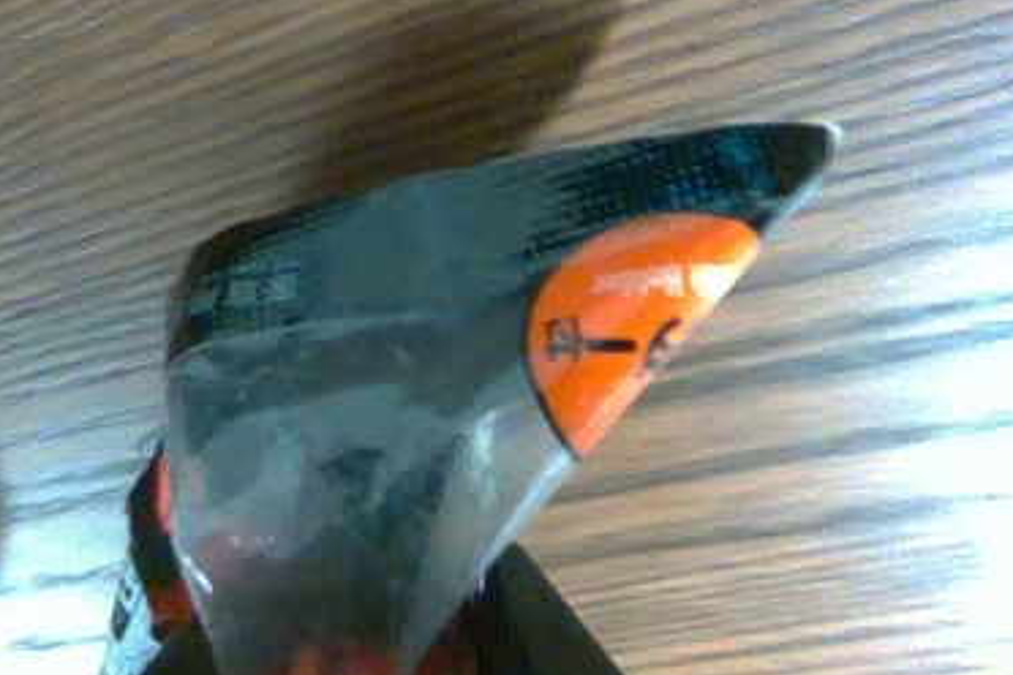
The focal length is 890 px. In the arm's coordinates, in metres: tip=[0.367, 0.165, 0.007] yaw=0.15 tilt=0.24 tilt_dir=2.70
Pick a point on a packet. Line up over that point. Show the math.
Packet: pixel (415, 374)
Going straight down, the gripper lands at: (402, 507)
Gap right in the image ≈ 0.006 m
Gap up in the image ≈ 0.032 m
Image right, in the arm's axes = (cos(yaw), sin(yaw)) = (cos(0.15), sin(0.15)) = (0.989, 0.149)
Image up, in the arm's axes = (-sin(yaw), cos(yaw)) = (-0.149, 0.989)
Move = gap right * image right + gap up * image up = 0.006 * (0.989, 0.149) + 0.032 * (-0.149, 0.989) = (0.001, 0.033) m
Goal = tip + move = (0.367, 0.165) + (0.001, 0.033) = (0.368, 0.198) m
Distance to move = sqrt(0.001^2 + 0.033^2) = 0.033 m
Lined up already (within 0.02 m)? 0.033 >= 0.02, so no
